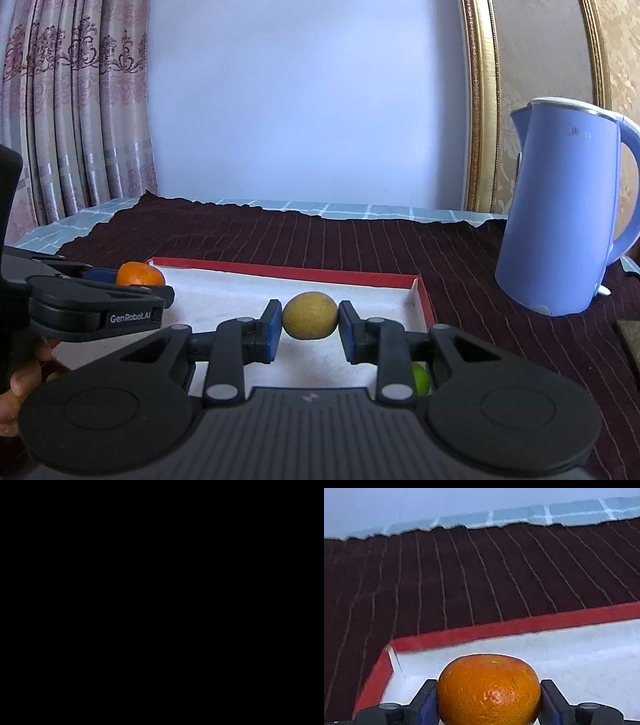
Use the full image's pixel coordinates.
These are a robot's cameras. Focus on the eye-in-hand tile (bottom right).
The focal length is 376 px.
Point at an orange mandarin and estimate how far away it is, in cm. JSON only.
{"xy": [490, 698], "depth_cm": 12.5}
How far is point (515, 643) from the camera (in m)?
0.261
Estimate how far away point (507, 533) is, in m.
0.495
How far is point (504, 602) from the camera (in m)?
0.350
